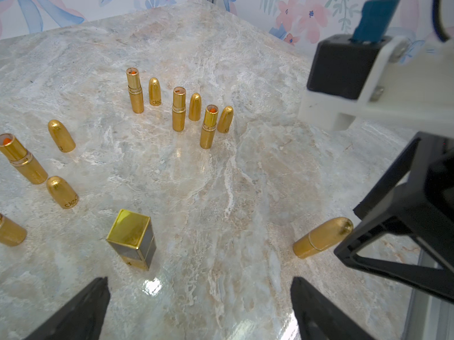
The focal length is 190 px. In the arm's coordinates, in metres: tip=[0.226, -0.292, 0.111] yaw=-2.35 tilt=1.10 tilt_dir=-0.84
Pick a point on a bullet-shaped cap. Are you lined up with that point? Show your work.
Bullet-shaped cap: pixel (59, 133)
Where the gripper would land if lowered vertically: (188, 303)
Error right in the image ≈ -0.162 m
Error up in the image ≈ 0.159 m
Image right, in the arm's axes = (cos(yaw), sin(yaw)) = (cos(-2.35), sin(-2.35)) = (-0.703, -0.711)
Image up, in the arm's axes = (-sin(yaw), cos(yaw)) = (0.711, -0.703)
Move = error right · image right + error up · image up = -0.162 · (-0.703, -0.711) + 0.159 · (0.711, -0.703) = (0.227, 0.003) m
New position = tip + move = (0.226, -0.292) + (0.227, 0.003) = (0.453, -0.289) m
Distance to move = √(0.227² + 0.003²) = 0.227 m
Lined up (within 0.02 m)? 0.227 ≥ 0.02, so no
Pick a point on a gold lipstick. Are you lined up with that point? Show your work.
Gold lipstick: pixel (19, 156)
Where the gripper would land if lowered vertically: (188, 303)
Error right in the image ≈ -0.173 m
Error up in the image ≈ 0.111 m
Image right, in the arm's axes = (cos(yaw), sin(yaw)) = (cos(-2.35), sin(-2.35)) = (-0.703, -0.711)
Image up, in the arm's axes = (-sin(yaw), cos(yaw)) = (0.711, -0.703)
Move = error right · image right + error up · image up = -0.173 · (-0.703, -0.711) + 0.111 · (0.711, -0.703) = (0.201, 0.045) m
New position = tip + move = (0.226, -0.292) + (0.201, 0.045) = (0.427, -0.247) m
Distance to move = √(0.201² + 0.045²) = 0.206 m
Lined up (within 0.02 m)? 0.206 ≥ 0.02, so no
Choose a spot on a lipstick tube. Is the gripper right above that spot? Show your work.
Lipstick tube: pixel (134, 83)
Where the gripper would land if lowered vertically: (188, 303)
Error right in the image ≈ -0.086 m
Error up in the image ≈ 0.241 m
Image right, in the arm's axes = (cos(yaw), sin(yaw)) = (cos(-2.35), sin(-2.35)) = (-0.703, -0.711)
Image up, in the arm's axes = (-sin(yaw), cos(yaw)) = (0.711, -0.703)
Move = error right · image right + error up · image up = -0.086 · (-0.703, -0.711) + 0.241 · (0.711, -0.703) = (0.232, -0.108) m
New position = tip + move = (0.226, -0.292) + (0.232, -0.108) = (0.458, -0.400) m
Distance to move = √(0.232² + (-0.108)²) = 0.256 m
Lined up (within 0.02 m)? 0.256 ≥ 0.02, so no
